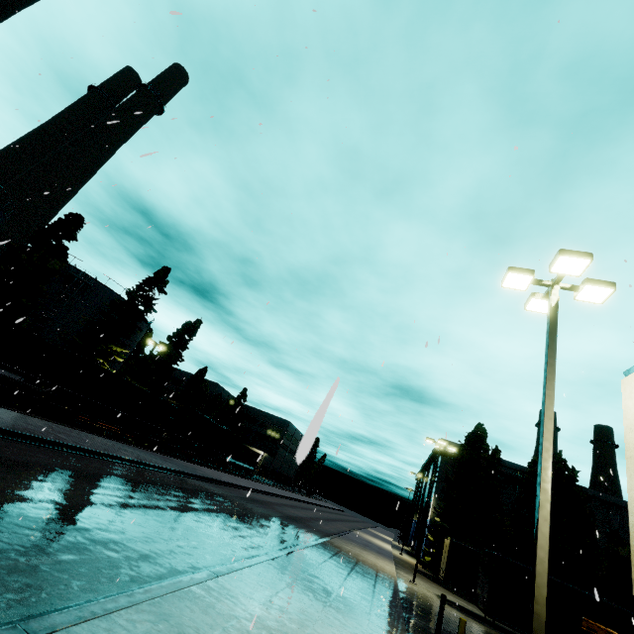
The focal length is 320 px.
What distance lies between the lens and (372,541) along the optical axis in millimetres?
39594

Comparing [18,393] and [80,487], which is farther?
[18,393]

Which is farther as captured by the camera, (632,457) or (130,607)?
(632,457)

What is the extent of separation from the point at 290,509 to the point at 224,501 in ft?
58.1

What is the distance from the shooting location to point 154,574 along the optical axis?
7.39 meters

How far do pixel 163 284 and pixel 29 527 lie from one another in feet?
120

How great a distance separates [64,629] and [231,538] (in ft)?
34.4

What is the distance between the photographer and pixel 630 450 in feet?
22.5

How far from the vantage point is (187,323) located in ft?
153

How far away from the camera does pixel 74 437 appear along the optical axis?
18484 millimetres

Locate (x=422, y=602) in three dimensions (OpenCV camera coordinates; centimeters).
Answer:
(574, 1554, 1723)

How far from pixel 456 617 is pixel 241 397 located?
177 ft

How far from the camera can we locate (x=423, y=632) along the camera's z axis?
39.3ft

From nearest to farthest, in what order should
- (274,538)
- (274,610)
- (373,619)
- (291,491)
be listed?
1. (274,610)
2. (373,619)
3. (274,538)
4. (291,491)

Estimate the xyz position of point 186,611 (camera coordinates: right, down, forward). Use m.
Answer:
(-2.42, 5.48, 5.89)

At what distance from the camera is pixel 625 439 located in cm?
709

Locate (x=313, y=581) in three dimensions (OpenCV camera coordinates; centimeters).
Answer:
(-12, 947, 1133)

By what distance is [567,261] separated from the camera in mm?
7805

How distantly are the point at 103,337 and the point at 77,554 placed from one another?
3516 cm

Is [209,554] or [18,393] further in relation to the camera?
[18,393]

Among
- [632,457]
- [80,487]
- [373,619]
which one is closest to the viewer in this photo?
[632,457]

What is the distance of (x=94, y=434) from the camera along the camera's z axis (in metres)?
23.7

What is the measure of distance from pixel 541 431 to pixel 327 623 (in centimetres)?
729
